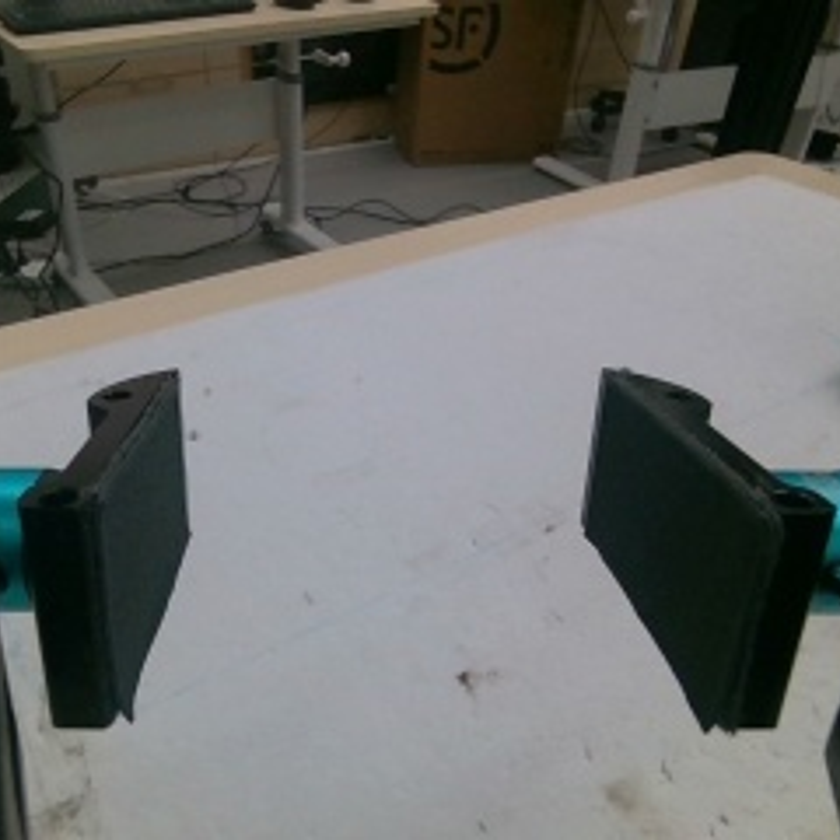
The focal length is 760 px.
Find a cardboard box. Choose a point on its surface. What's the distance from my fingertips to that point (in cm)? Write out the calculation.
Where the fingertips would meet: at (391, 462), depth ~ 11.2 cm
Cardboard box: at (484, 61), depth ~ 238.0 cm
Forward = object depth - fingertip depth = 238.0 - 11.2 = 226.8 cm
Right of the fingertips ~ 51.2 cm
Down from the fingertips ~ -112.9 cm
Straight-line distance = sqrt(forward**2 + right**2 + down**2) = sqrt(226.8**2 + 51.2**2 + (-112.9)**2) = 258.5 cm
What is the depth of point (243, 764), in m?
0.21
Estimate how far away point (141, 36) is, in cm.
121.2
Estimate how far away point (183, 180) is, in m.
2.49
